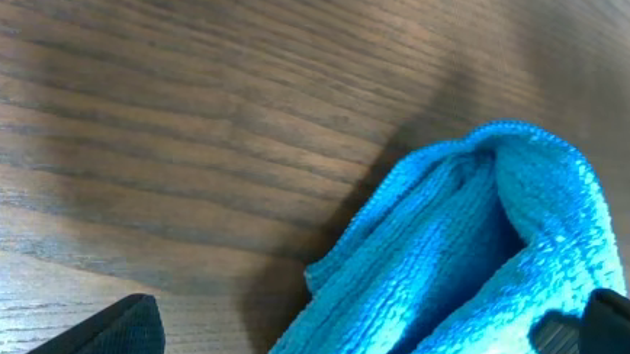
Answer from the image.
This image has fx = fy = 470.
1. Of point (616,193) and point (208,225), which sits deeper in the scene?
point (616,193)
2. Quick check: how far is point (9,187) from point (218,234)? I need it in cm. No need to be exact.
7 cm
3. Where along the depth axis is point (412,276), counting from the camera? I need it in cm. No need to be exact.
17 cm
4. Could you check if point (9,187) is closer to the camera than 8 cm? True or false?
false
5. Camera-to-point (129,0) range? I need it in cm. No need to be exact.
18 cm
6. the depth at point (218,234)? I need it in cm. No need to be exact.
20 cm
